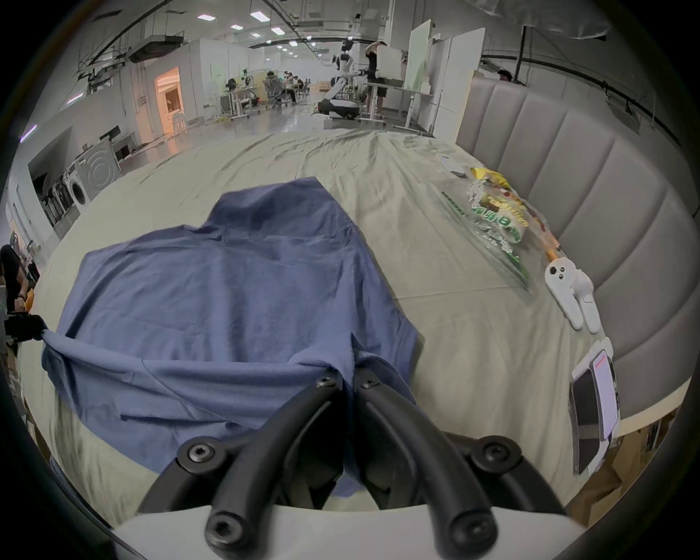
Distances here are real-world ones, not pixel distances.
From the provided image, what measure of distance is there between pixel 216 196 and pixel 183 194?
121mm

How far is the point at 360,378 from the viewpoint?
0.298 ft

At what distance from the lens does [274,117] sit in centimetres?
317.8

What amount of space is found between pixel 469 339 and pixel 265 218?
0.301 metres

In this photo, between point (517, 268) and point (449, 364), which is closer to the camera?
point (449, 364)

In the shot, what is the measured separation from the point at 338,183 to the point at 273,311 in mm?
283

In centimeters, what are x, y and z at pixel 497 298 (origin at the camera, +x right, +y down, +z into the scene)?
(20.0, 2.5, 23.6)

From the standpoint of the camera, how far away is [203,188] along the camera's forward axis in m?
0.359

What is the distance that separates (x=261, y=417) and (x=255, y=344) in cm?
7.5

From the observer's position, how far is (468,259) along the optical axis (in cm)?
27.4

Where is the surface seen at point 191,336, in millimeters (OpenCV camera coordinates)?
(-172, 61, 176)

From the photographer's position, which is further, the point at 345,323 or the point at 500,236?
the point at 500,236

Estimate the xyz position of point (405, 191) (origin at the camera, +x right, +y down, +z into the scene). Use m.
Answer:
(0.107, -0.173, 0.373)

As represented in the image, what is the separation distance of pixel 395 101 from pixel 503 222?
16.942ft

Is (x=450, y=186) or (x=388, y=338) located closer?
(x=388, y=338)

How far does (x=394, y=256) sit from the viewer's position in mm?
265

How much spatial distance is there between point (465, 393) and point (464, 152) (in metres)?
0.834

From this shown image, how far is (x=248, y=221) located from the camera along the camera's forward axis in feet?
0.840

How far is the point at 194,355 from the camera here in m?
0.165

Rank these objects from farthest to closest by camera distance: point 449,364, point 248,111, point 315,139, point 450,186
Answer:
1. point 248,111
2. point 315,139
3. point 450,186
4. point 449,364

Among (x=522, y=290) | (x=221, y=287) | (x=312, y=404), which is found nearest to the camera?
(x=312, y=404)

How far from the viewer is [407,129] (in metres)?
2.785

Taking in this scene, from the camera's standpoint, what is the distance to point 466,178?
46.4 centimetres
